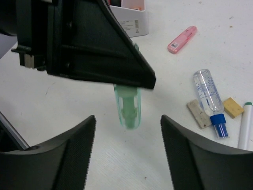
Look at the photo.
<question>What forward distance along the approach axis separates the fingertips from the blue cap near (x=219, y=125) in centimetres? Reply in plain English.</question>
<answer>Depth-wise, along the approach, the blue cap near (x=219, y=125) lies in front of the fingers by 4.9 centimeters.</answer>
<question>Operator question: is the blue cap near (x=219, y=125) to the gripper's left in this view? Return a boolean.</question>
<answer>false</answer>
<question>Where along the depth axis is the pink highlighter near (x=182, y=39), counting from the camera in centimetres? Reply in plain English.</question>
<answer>The camera is separated from the pink highlighter near (x=182, y=39) by 35.6 centimeters.</answer>
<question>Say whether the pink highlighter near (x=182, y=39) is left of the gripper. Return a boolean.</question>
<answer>false</answer>
